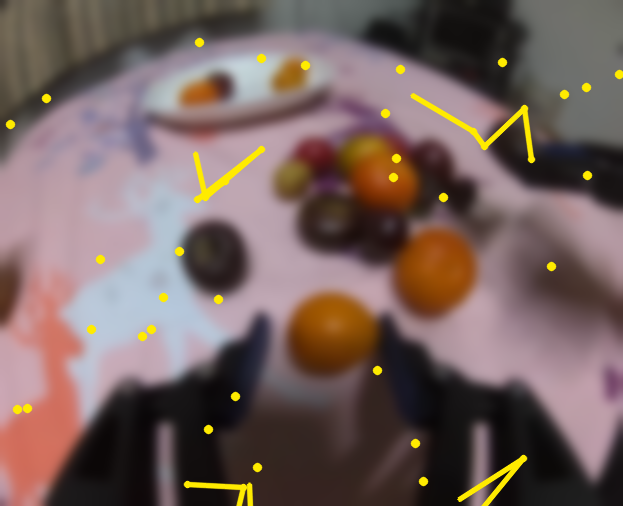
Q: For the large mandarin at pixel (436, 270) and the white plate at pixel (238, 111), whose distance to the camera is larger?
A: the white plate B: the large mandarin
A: A
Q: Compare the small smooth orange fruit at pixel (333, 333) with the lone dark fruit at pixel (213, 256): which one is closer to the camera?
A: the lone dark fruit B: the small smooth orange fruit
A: B
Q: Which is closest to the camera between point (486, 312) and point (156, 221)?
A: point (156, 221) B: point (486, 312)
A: B
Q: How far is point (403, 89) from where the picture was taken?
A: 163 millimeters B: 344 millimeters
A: B
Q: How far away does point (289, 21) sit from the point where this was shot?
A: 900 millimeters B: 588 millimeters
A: A
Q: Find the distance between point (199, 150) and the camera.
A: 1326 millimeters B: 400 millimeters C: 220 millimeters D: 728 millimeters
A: C
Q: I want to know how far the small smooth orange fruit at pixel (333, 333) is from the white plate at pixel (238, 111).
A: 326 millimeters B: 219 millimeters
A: B
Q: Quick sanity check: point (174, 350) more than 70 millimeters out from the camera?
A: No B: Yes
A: B
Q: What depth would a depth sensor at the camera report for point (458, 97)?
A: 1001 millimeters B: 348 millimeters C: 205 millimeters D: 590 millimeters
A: B
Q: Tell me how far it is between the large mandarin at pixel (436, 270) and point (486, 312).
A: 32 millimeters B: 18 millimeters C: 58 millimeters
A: C
